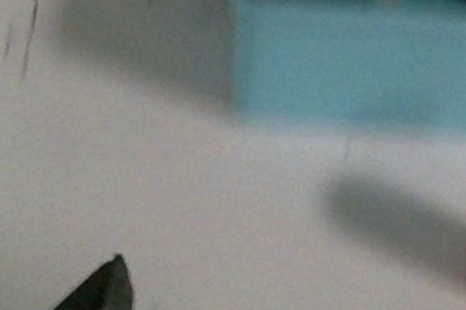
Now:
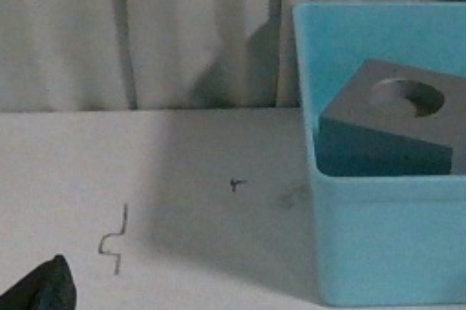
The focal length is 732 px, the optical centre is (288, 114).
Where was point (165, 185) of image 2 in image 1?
out of view
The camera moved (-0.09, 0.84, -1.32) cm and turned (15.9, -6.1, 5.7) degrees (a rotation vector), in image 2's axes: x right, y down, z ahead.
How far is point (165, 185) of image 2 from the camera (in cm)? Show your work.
Match in image 1: out of view, so can't triangulate
Depth ~ 54.0 cm
